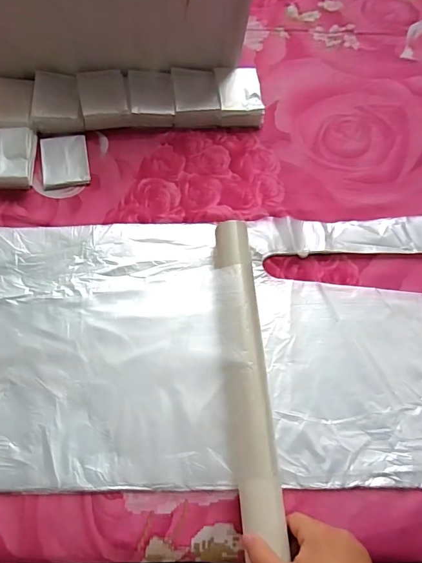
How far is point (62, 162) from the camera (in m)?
0.550
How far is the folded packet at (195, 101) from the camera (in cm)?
58.8
